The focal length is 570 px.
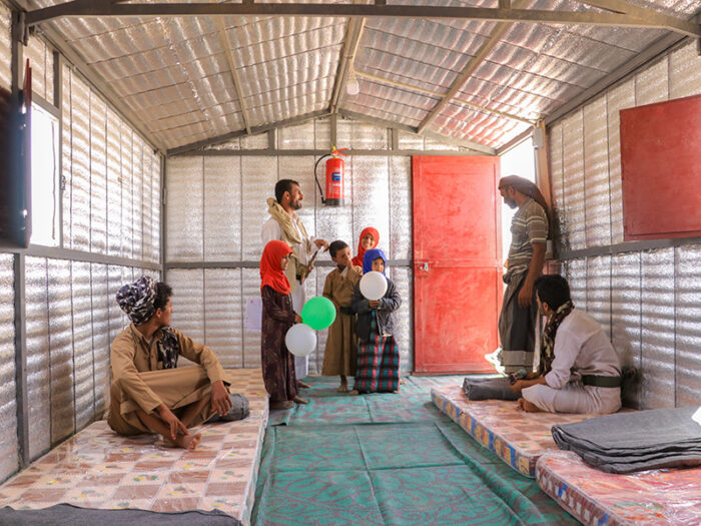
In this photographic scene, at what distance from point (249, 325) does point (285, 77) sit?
97.5 inches

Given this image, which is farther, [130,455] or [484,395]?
[484,395]

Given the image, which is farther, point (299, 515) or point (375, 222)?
point (375, 222)

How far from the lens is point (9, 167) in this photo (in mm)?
2932

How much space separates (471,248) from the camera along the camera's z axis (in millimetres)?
6719

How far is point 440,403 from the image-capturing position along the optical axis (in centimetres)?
469

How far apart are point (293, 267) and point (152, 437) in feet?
7.08

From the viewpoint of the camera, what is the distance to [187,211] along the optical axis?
6656mm

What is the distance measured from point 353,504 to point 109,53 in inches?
132

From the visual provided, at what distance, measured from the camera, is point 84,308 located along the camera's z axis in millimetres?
3939

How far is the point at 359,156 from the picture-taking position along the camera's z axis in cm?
683

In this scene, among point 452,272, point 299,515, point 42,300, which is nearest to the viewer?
point 299,515

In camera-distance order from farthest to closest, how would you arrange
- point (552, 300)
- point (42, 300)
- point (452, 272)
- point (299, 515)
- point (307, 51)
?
point (452, 272) > point (307, 51) > point (552, 300) > point (42, 300) > point (299, 515)

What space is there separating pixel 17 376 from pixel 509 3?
134 inches

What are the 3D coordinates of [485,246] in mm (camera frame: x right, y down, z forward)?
(1581, -188, 6746)

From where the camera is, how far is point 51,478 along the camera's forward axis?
2711 mm

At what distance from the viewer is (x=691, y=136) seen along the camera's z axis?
341cm

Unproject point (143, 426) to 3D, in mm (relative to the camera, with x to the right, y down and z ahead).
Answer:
(-1191, 940, 3311)

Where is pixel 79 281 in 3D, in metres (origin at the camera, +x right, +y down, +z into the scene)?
(-1.82, 0.12, 3.87)

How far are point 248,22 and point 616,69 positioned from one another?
277 centimetres

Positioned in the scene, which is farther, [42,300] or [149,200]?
[149,200]

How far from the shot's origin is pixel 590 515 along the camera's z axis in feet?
7.55

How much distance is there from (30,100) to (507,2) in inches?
106
